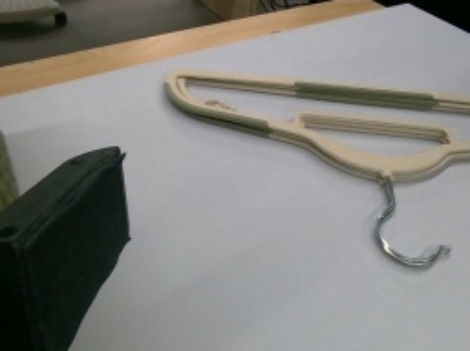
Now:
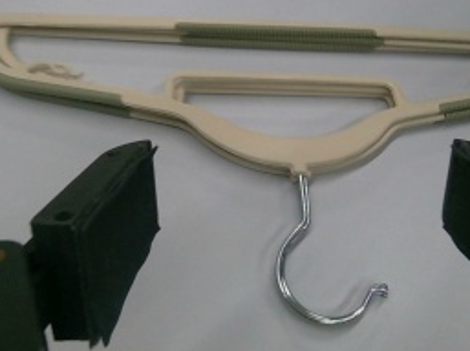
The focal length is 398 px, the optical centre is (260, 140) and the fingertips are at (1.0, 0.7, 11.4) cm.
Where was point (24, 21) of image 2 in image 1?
[196, 74]
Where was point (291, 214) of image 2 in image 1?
[381, 203]
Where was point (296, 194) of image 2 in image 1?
[383, 191]
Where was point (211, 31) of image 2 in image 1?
[319, 88]
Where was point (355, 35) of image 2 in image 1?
[418, 97]
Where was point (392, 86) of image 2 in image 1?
[446, 131]
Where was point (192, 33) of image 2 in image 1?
[306, 89]
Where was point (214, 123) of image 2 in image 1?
[328, 143]
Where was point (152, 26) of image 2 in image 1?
[279, 82]
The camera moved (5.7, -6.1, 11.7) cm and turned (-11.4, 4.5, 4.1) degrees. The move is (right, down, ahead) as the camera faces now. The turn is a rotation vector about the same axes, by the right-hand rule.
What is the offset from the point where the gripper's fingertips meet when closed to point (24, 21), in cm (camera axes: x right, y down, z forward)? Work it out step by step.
Same point in image 1: (196, 74)
Lens distortion: small
With the camera's turn undone = (196, 74) rotated by (11.4, -4.5, -4.1) degrees = (151, -7)
Disparity in x = 151 − 24 = 127 px
Pixels from centre = 151 − 260 = -109 px
Depth = (focal length × move right − pixels from centre × move ahead) / disparity = (398 × 5.7 − (-109) × 11.7) / 127 = (2268.6 − (-1275.3)) / 127 = 3543.9 / 127 = 27.9 cm
Right of the camera ≈ -16.6 cm
Down from the camera ≈ -8.5 cm
Offset = (right, down, depth) − fingertips = (-16.6, -8.5, 27.9) − (1.0, 0.7, 11.4) = (-17.6, -9.2, 16.5) cm
Is that point where the fingertips would close? no
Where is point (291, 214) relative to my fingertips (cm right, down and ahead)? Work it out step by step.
Same point in image 1: (381, 203)
Lens distortion: small
With the camera's turn undone = (381, 203) rotated by (11.4, -4.5, -4.1) degrees = (348, 115)
Disparity in y = 115 − 214 = -99 px
Pixels from centre = 115 − 140 = -25 px
Depth = (focal length × move down − pixels from centre × move ahead) / disparity = (398 × (-6.1) − (-25) × 11.7) / (-99) = (-2427.8 − (-292.5)) / (-99) = -2135.3 / (-99) = 21.6 cm
Right of the camera = (x − centre x) × depth / focal length = (291 − 260) × 21.6 / 398 = 1.7 cm
Down from the camera = (y − centre y) × depth / focal length = (214 − 140) × 21.6 / 398 = 4.0 cm
Offset = (right, down, depth) − fingertips = (1.7, 4.0, 21.6) − (1.0, 0.7, 11.4) = (0.7, 3.3, 10.2) cm
Is that point where the fingertips would close? no
